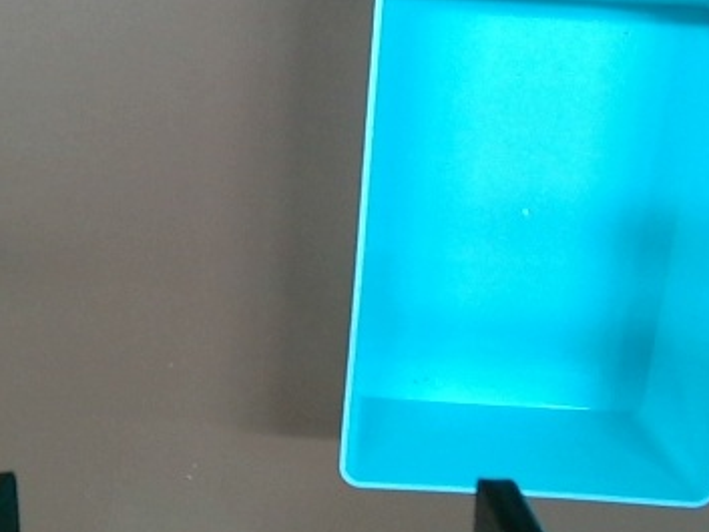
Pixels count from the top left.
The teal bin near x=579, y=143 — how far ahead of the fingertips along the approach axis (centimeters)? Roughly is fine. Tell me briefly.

Approximately 38 cm.

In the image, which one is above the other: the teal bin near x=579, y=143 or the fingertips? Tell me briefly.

In the image, the teal bin near x=579, y=143 is above the fingertips.

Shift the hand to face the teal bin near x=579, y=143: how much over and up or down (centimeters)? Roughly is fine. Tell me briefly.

20 cm to the right and 6 cm up, roughly.

